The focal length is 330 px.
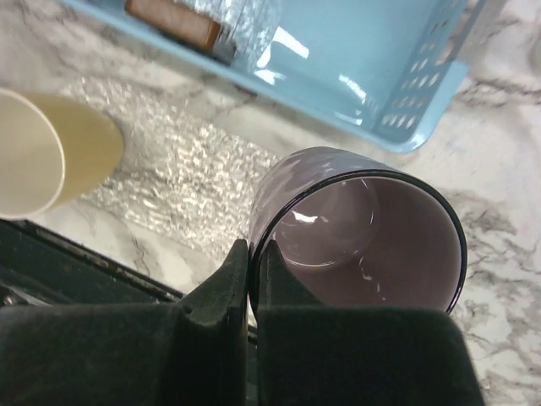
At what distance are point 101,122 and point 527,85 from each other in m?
0.352

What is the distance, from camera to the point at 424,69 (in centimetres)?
23.4

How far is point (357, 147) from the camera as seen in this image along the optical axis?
0.295 metres

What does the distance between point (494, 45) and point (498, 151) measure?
89 millimetres

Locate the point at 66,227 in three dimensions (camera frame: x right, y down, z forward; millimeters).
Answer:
(-205, 21, 325)

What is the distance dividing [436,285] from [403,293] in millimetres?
19

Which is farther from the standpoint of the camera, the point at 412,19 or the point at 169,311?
the point at 412,19

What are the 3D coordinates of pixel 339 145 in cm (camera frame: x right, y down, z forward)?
(5.9, -5.4, 29.5)

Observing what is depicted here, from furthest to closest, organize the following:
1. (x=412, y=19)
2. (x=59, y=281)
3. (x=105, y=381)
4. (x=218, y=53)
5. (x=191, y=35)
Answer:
(x=59, y=281)
(x=412, y=19)
(x=218, y=53)
(x=191, y=35)
(x=105, y=381)

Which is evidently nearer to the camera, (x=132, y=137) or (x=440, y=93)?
(x=440, y=93)

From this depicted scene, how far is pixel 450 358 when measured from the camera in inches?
1.19

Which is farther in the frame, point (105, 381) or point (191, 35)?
point (191, 35)

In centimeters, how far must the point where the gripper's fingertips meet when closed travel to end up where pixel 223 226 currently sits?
17.4

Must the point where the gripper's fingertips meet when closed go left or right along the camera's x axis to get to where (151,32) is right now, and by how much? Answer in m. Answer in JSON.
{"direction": "left", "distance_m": 0.070}

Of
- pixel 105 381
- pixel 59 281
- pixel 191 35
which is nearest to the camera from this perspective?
pixel 105 381

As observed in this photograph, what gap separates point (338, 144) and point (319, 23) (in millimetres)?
100

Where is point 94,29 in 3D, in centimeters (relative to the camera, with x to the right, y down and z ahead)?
(-15.2, -15.0, 27.8)

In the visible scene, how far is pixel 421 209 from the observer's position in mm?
146

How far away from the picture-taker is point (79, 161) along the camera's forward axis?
215 mm

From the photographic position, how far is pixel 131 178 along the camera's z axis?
1.016 ft

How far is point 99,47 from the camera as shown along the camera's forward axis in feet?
0.925

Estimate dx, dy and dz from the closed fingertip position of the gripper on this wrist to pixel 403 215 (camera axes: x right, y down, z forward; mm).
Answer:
(71, -15, 16)

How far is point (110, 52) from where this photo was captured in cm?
28.2

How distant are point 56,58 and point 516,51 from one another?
1.281ft

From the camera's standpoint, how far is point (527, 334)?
33.7cm

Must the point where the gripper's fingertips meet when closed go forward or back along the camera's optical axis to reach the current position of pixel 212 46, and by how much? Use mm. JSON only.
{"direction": "forward", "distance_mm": 57}

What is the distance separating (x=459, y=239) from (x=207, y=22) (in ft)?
0.598
